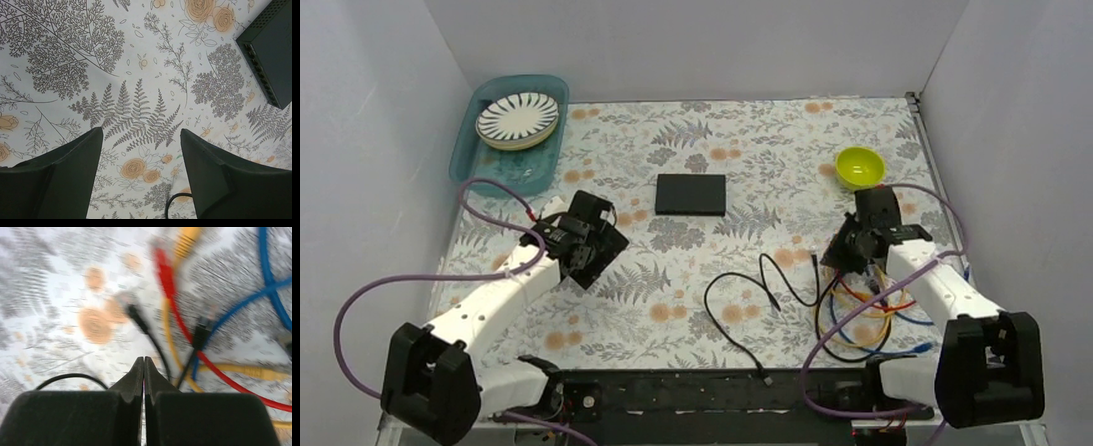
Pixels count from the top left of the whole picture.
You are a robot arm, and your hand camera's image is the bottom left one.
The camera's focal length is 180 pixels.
### What's the forward offset of the blurred black plug at (200, 329) from the fingertips along the tool axis in centimetres? Roughly is fine. Don't use digits.
Two centimetres.

### sideways move needed to align with the blurred black plug at (200, 329) in centimetres? Roughly is fine. Don't use digits.
Right five centimetres.

